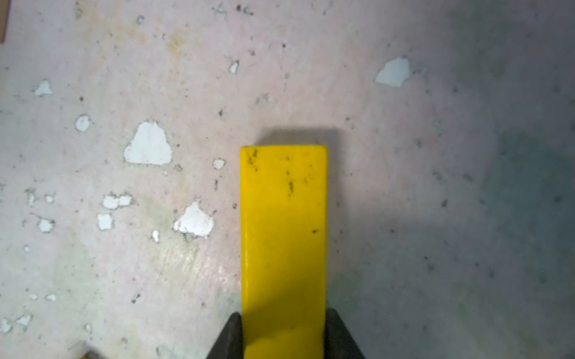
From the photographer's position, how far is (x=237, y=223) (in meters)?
0.098

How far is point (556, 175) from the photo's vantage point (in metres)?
0.088

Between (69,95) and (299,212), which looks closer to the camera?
(299,212)

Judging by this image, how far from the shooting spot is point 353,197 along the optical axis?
0.094 meters

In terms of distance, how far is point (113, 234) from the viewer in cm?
10.3

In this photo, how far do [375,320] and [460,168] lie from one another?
63 millimetres

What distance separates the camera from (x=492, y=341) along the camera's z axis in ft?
0.303

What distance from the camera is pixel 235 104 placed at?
0.315 ft

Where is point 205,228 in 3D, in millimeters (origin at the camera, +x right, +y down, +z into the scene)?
(-35, 20, 99)

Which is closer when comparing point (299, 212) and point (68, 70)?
point (299, 212)

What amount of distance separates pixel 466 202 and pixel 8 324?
21.3 centimetres

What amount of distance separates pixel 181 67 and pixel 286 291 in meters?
0.091

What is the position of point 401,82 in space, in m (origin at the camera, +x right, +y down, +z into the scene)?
(0.042, -0.033, 0.091)

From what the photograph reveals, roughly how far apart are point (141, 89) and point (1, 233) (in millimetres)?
97

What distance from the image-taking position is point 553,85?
8.7 centimetres

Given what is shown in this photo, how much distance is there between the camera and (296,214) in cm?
7.7

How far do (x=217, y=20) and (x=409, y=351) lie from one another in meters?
0.144

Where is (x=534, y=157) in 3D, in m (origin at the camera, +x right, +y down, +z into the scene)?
(0.087, -0.007, 0.088)

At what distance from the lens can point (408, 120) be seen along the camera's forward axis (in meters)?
0.091

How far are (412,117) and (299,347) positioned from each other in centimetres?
8.6
